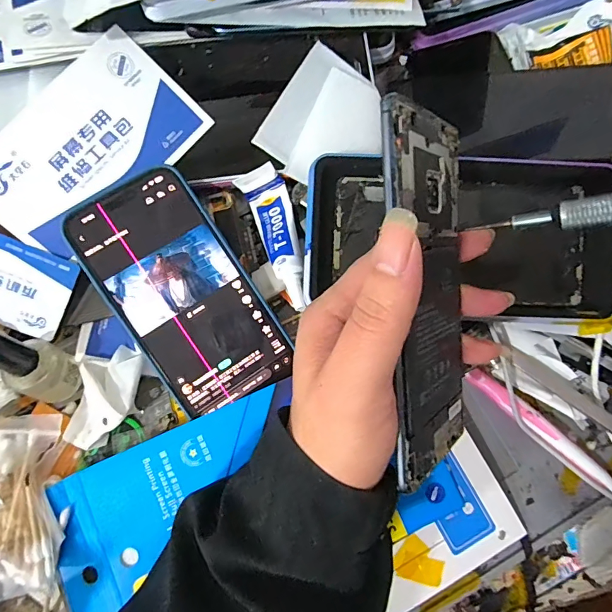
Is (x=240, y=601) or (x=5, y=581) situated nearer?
(x=240, y=601)

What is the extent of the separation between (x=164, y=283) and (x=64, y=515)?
14.8 cm

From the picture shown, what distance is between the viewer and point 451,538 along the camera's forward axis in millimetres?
249

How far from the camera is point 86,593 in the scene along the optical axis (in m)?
0.243

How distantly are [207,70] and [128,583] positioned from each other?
33.3 cm

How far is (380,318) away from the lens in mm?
144

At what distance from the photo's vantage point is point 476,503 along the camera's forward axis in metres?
0.253

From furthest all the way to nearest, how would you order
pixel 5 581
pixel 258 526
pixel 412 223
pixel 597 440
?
pixel 597 440, pixel 5 581, pixel 258 526, pixel 412 223

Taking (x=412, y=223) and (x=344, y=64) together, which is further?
(x=344, y=64)

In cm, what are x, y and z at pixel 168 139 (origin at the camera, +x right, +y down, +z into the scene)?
(-9.1, -10.9, 27.9)

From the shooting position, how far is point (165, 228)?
0.877 feet

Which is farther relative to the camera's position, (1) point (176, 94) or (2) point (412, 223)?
(1) point (176, 94)

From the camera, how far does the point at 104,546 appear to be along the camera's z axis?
0.244m

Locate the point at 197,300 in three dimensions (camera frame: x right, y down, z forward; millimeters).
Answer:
(-69, -4, 267)

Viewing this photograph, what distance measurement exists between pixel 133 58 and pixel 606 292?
0.328 m

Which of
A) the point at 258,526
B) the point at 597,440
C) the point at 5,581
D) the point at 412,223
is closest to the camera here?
the point at 412,223

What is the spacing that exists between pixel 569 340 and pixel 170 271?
26.5 centimetres

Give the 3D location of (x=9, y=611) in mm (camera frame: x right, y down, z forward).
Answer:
(-182, 188, 256)

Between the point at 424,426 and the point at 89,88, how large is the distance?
0.279m

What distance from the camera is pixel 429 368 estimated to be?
7.12 inches

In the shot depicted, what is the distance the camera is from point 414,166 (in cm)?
16.5

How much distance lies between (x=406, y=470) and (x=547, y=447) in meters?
0.147

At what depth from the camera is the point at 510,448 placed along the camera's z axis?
26.9cm
